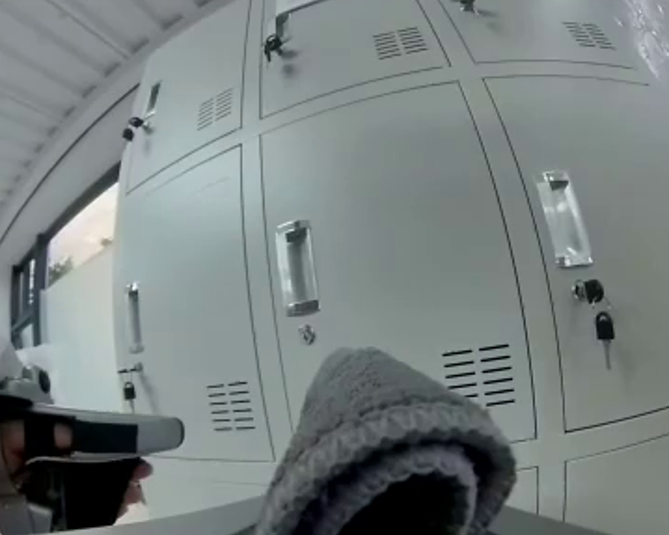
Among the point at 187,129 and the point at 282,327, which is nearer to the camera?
the point at 282,327

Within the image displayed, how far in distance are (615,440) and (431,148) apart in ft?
1.21

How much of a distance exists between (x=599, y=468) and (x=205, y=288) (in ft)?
1.66

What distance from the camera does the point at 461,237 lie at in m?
0.27

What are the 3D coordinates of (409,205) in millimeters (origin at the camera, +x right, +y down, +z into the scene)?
(77, -66, 296)

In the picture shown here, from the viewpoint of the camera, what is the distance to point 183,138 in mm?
450

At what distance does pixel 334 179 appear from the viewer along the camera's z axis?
1.092ft

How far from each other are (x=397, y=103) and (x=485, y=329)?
0.28 metres

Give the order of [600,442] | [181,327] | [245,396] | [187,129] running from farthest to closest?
1. [187,129]
2. [181,327]
3. [245,396]
4. [600,442]

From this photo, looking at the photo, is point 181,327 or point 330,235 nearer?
point 330,235

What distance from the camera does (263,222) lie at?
351 millimetres

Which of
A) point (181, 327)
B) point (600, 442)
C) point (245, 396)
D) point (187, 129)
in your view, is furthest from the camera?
point (187, 129)

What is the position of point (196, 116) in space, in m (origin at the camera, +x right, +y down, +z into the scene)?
(-0.229, -0.262, 0.454)

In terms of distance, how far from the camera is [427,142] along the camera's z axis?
308mm

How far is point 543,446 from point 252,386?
0.32m

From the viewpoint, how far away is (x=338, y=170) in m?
0.33

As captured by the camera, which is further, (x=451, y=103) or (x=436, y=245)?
(x=451, y=103)

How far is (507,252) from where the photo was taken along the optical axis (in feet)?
0.83

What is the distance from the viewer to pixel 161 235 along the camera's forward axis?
41.2cm

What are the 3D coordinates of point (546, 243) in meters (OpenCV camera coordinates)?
(0.206, -0.035, 0.241)

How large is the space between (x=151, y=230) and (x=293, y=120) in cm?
26.9

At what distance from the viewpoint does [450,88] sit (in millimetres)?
318

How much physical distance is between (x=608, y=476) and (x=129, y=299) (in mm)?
681
